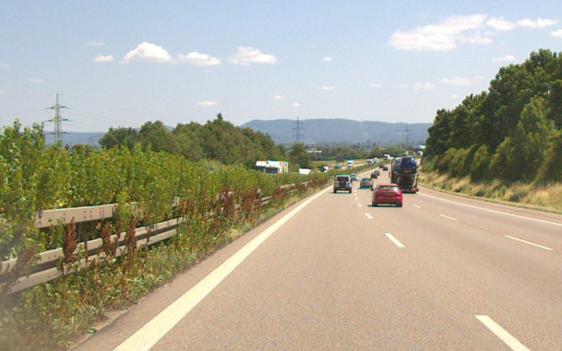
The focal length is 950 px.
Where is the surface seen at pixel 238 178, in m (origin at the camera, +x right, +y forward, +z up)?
(-1.50, 34.03, -0.10)

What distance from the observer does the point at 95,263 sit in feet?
35.8

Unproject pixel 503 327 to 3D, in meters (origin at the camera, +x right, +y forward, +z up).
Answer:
(2.38, 10.03, -1.55)

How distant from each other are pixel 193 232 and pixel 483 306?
27.2 ft

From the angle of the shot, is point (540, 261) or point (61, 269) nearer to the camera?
point (61, 269)

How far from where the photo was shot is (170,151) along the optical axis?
67.8 ft

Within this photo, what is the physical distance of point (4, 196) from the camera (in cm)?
861

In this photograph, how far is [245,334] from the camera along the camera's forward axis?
31.4 feet

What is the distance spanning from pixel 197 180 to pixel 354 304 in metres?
10.2

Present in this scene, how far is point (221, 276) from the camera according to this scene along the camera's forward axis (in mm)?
15272

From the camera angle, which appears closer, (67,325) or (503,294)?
(67,325)

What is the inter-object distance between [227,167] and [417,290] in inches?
786

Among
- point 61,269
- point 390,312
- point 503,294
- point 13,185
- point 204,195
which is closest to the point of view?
point 13,185

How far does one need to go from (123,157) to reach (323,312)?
5600mm

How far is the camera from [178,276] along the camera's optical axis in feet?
49.5

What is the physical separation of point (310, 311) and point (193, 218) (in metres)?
8.50

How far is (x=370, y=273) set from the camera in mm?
15986

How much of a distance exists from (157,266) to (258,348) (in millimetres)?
6807

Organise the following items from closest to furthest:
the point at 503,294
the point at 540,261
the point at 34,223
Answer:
the point at 34,223, the point at 503,294, the point at 540,261

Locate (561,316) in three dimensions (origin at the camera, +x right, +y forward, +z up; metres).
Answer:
(3.31, 11.01, -1.59)

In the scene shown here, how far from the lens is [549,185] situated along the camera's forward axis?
72.3m

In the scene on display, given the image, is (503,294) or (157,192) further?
(157,192)

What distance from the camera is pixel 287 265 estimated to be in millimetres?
17278
